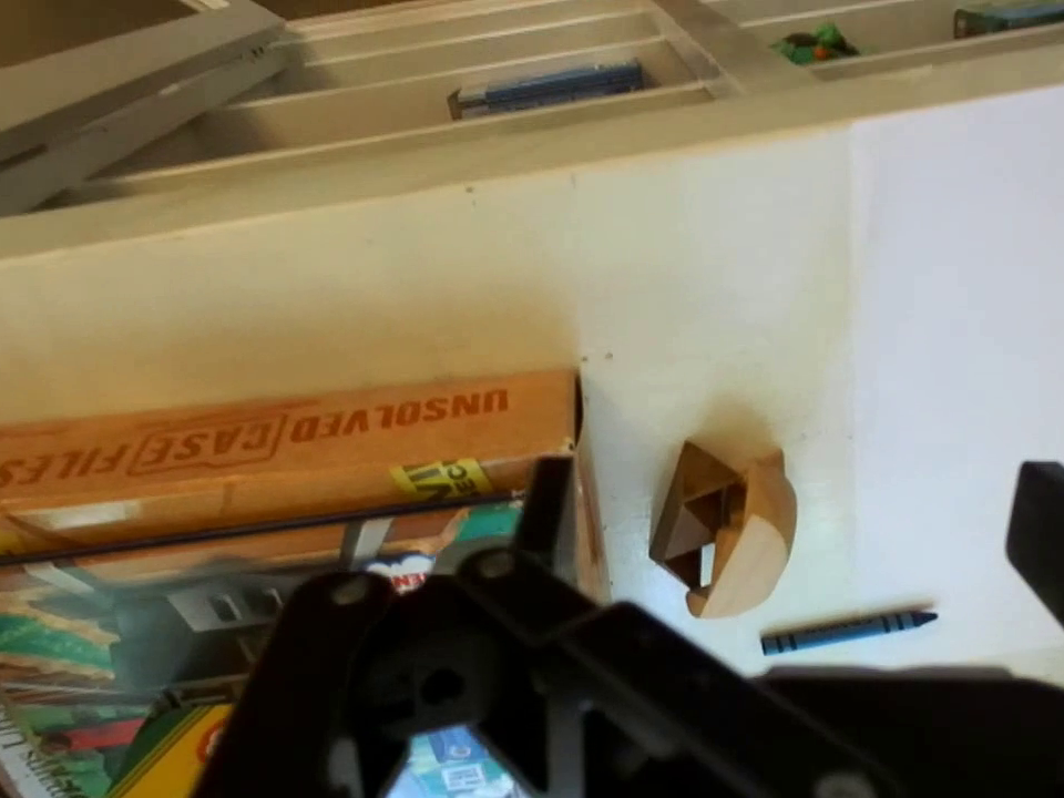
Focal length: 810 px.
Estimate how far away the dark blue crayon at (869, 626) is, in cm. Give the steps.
Actual size ≈ 8.6 cm
Opposite edges: (762, 646), (936, 614)
Size in pixels = sqrt((936 - 762)^2 + (646 - 614)^2) = 177 px
Distance from the camera = focal length * actual size / size in pixels = 810 * 8.6 / 177 = 39.4 cm
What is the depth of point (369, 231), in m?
0.28
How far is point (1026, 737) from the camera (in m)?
0.09
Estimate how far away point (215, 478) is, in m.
0.26
